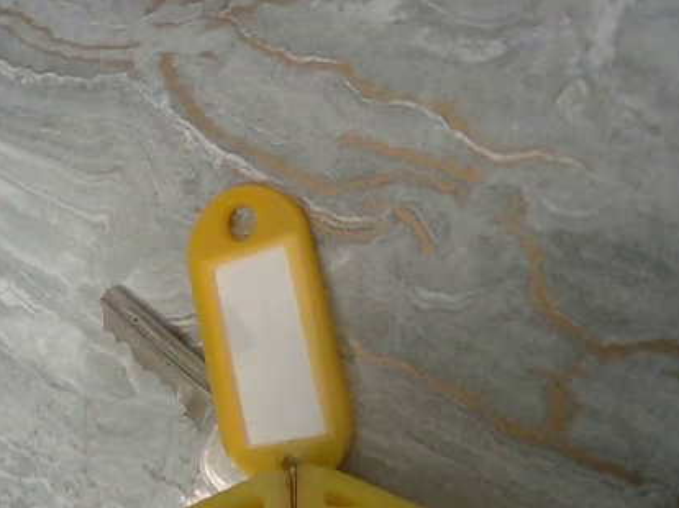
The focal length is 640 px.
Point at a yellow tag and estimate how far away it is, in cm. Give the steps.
Location: (271, 351)
Edges: (235, 189), (292, 455)
Size in the image = sqrt((292 - 235)**2 + (455 - 189)**2) = 272 px
True size ~ 4.3 cm
Depth = focal length * true size / size in the image = 640 * 4.3 / 272 = 10.1 cm
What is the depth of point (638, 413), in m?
0.080
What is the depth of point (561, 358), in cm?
8.4
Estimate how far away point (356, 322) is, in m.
0.097
